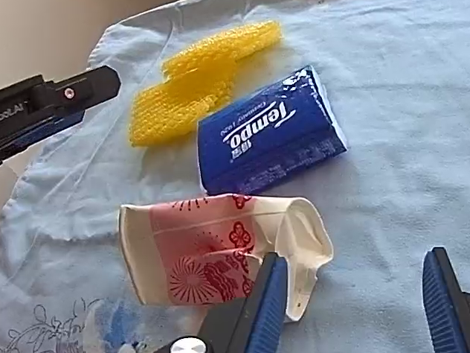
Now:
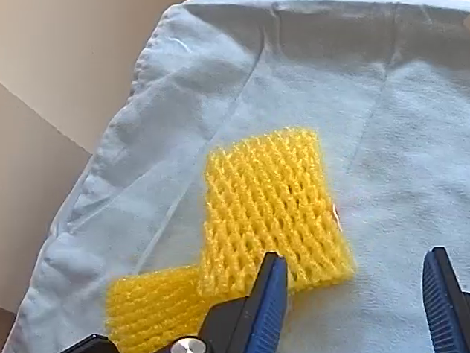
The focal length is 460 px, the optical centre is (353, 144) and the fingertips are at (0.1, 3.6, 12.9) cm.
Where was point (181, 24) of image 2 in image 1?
[118, 32]
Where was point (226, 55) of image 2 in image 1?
[149, 38]
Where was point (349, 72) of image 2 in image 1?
[222, 25]
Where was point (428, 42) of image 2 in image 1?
out of view
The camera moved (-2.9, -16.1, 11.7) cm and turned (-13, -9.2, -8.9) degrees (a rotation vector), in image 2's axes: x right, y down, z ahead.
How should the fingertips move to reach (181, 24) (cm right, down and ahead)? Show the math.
In image 1: (118, 32)
Lens distortion: too large to triangulate
Estimated depth ≈ 29.9 cm
Right of the camera ≈ -12.1 cm
Down from the camera ≈ -8.4 cm
From the fingertips = (right, down, depth) − fingertips = (-12.1, -8.4, 29.9) − (0.1, 3.6, 12.9) = (-12.2, -12.0, 17.0) cm
Is that point where the fingertips would close? no
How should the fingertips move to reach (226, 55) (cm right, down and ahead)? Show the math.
In image 1: (149, 38)
Lens distortion: too large to triangulate
Estimated depth ≈ 27.2 cm
Right of the camera ≈ -7.8 cm
Down from the camera ≈ -5.5 cm
From the fingertips = (right, down, depth) − fingertips = (-7.8, -5.5, 27.2) − (0.1, 3.6, 12.9) = (-7.9, -9.1, 14.3) cm
Is that point where the fingertips would close? no
